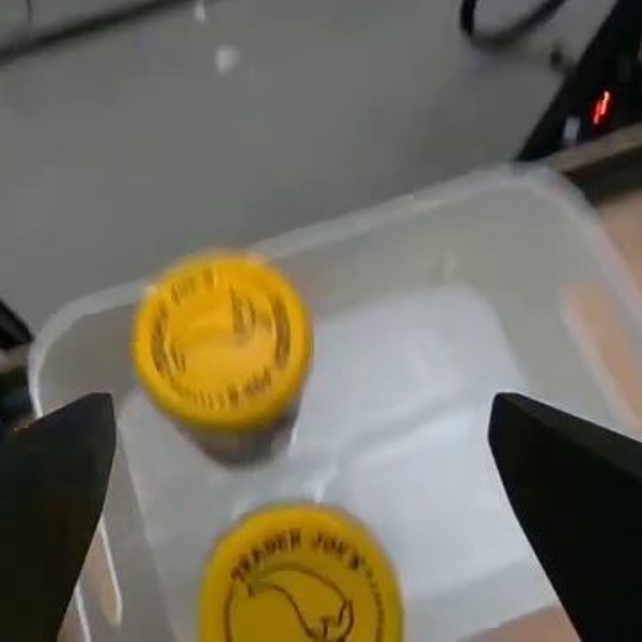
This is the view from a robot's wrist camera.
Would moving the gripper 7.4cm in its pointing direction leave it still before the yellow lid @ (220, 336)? no
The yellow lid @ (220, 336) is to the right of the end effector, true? no
